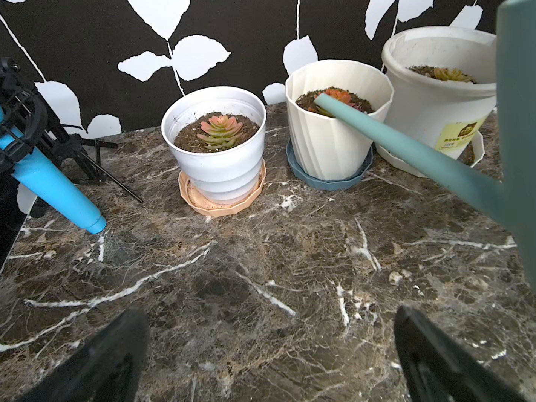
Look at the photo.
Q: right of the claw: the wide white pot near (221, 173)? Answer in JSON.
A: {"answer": false}
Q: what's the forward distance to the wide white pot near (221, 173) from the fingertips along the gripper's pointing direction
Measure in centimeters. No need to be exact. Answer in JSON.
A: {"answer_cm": 21}
